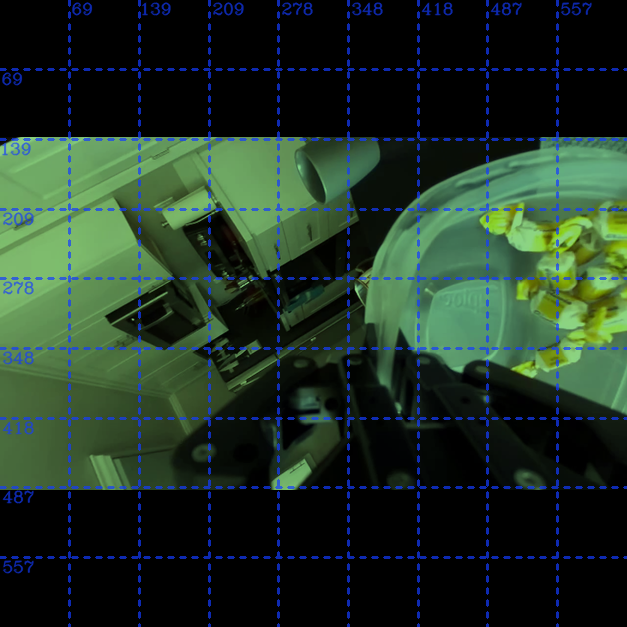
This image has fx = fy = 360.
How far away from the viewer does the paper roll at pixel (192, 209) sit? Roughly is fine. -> Approximately 1.9 m.
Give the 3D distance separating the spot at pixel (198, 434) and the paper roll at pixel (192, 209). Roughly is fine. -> Somewhere around 2.0 m.
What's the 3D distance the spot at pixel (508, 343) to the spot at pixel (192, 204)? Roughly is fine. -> roughly 1.9 m
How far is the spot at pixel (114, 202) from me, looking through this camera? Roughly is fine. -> It's roughly 1.6 m from the lens.
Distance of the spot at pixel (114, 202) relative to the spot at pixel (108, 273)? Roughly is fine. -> The distance is about 0.3 m.
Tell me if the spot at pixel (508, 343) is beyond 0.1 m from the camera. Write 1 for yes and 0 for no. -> 1
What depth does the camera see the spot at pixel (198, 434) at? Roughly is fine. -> Close to 0.1 m.
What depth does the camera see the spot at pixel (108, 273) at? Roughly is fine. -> 1.6 m from the camera.
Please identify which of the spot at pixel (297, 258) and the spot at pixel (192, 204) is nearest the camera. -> The closer one is the spot at pixel (192, 204).
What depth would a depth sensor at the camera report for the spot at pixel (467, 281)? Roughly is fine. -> 0.2 m or so.
